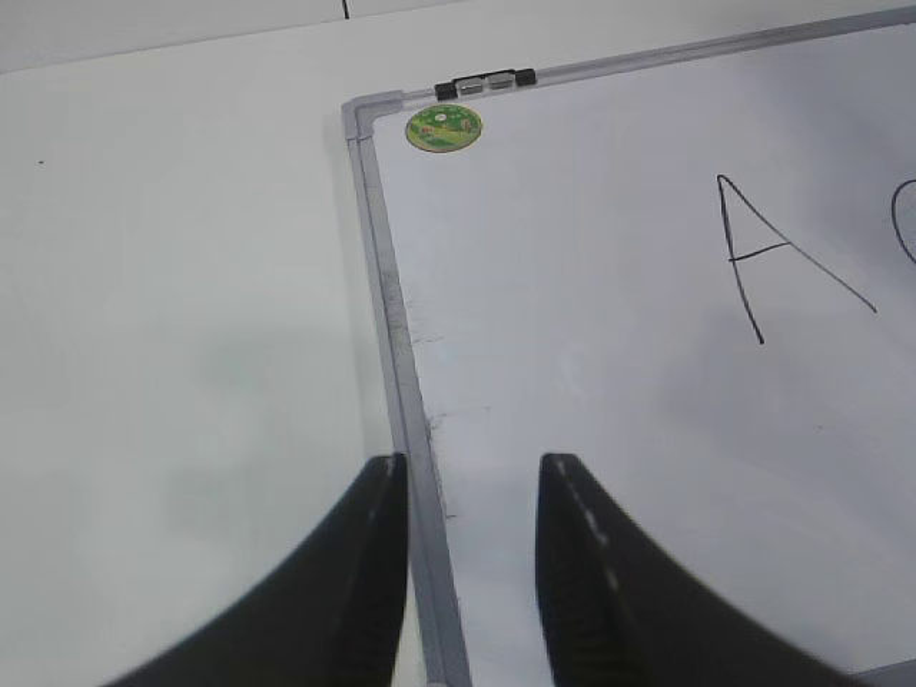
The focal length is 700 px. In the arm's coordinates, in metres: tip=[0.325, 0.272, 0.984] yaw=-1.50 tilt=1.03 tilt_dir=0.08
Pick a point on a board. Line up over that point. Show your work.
Board: at (653, 282)
Going straight down, the gripper lands: below the picture
Offset right in the picture ~ 0.101 m
Offset up in the picture ~ 0.214 m
Picture right, in the arm's axes = (cos(yaw), sin(yaw)) = (cos(-1.50), sin(-1.50)) = (0.071, -0.997)
Picture up, in the arm's axes = (-sin(yaw), cos(yaw)) = (0.997, 0.071)
Move = offset right * picture right + offset up * picture up = 0.101 * (0.071, -0.997) + 0.214 * (0.997, 0.071) = (0.221, -0.086) m
Target = tip + move = (0.325, 0.272) + (0.221, -0.086) = (0.546, 0.186) m
Length of the move = sqrt(0.221**2 + (-0.086)**2) = 0.237 m
Lined up before the move (within 0.02 m)? 0.237 >= 0.02, so no
